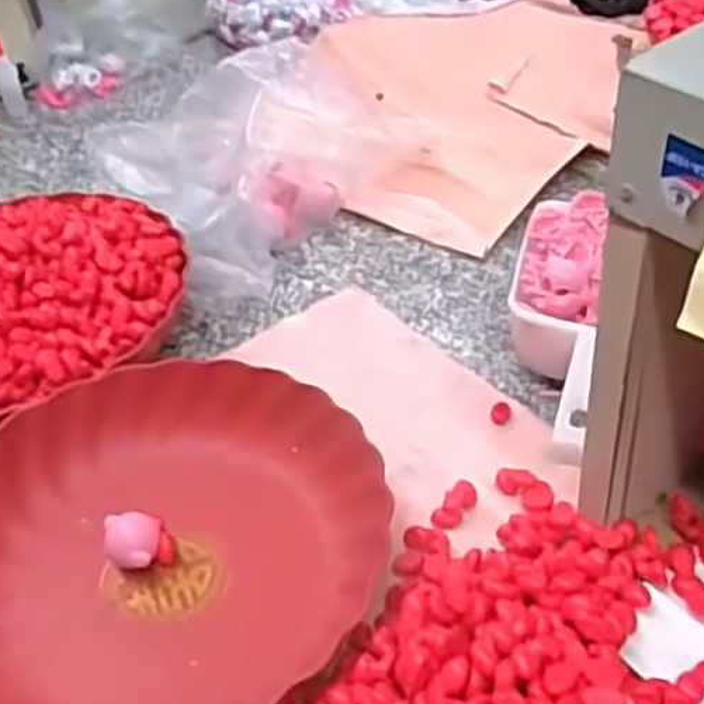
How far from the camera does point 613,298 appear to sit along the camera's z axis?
0.389 m

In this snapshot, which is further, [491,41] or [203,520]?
[491,41]

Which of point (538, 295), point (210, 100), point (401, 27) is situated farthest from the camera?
point (401, 27)

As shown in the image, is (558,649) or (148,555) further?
(148,555)

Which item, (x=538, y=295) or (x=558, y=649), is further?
(x=538, y=295)

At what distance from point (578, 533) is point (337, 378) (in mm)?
204

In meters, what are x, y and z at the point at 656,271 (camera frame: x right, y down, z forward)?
(0.122, -0.032, 0.368)

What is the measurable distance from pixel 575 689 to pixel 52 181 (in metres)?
0.661

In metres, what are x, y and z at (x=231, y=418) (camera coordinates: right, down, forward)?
(-0.074, 0.040, 0.570)

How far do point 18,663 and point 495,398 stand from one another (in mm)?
313

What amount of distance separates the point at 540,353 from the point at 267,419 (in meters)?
0.174

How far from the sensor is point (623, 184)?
0.355 meters

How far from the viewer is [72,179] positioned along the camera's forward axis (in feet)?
2.802

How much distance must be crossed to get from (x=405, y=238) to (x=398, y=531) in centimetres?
29.0

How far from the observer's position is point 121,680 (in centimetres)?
46.5

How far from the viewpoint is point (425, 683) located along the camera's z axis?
411 mm

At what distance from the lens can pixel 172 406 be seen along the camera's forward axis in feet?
1.882

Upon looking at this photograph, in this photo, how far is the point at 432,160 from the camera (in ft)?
2.592

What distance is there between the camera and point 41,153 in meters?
0.893

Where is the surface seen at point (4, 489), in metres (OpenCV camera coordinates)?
(-0.198, 0.078, 0.537)

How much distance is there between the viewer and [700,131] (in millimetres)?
317

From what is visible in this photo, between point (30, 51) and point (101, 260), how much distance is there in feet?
1.392

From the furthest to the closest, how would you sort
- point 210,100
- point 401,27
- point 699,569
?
point 401,27
point 210,100
point 699,569
